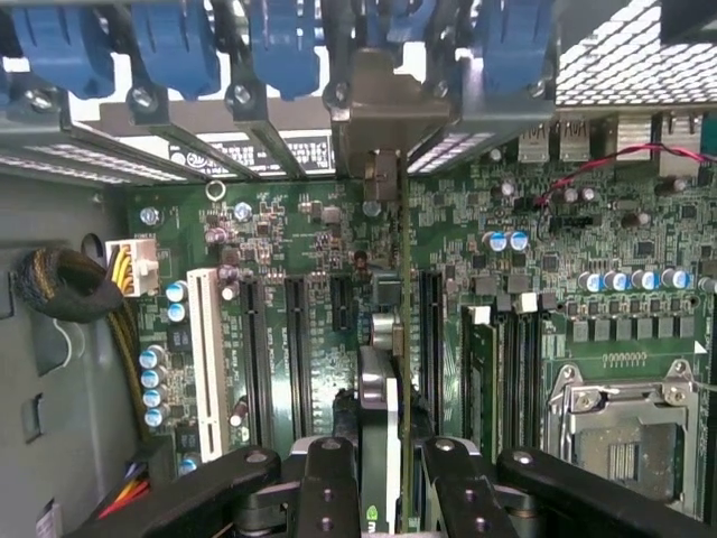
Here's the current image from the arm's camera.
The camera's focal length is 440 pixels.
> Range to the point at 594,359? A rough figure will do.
It's roughly 21cm from the lens.
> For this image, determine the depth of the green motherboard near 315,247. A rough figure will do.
About 20cm.
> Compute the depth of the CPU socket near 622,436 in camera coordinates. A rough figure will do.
Maybe 21cm.
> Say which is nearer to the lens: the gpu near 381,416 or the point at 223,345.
The gpu near 381,416 is nearer the lens.
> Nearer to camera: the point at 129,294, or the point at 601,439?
The point at 129,294 sits closer.
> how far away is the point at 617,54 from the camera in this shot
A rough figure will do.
The depth is 11cm.
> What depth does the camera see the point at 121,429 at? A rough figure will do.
The point at 121,429 sits about 20cm away.
